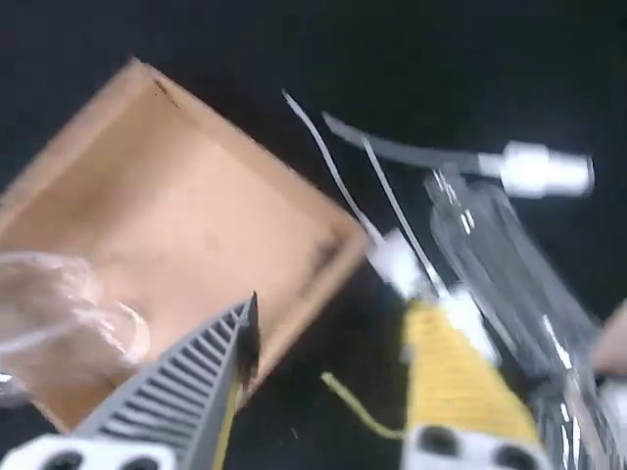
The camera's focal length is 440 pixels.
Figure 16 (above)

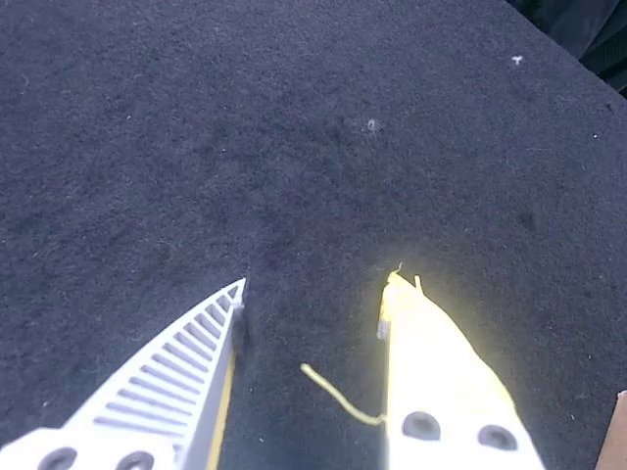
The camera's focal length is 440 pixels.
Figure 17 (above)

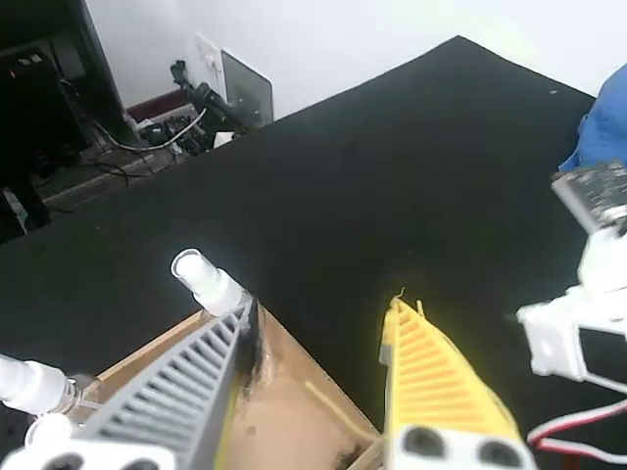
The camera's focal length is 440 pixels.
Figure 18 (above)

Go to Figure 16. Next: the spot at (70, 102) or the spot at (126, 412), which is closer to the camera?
the spot at (126, 412)
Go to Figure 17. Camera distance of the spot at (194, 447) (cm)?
8.0 cm
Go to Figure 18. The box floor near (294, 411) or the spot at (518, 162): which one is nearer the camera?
the box floor near (294, 411)
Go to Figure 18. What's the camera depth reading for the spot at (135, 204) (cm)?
50.5 cm
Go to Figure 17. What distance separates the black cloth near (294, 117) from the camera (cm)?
23.4 cm
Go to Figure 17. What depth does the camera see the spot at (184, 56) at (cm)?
23.1 cm
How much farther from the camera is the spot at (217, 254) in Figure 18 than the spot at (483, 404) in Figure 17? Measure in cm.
36.2 cm
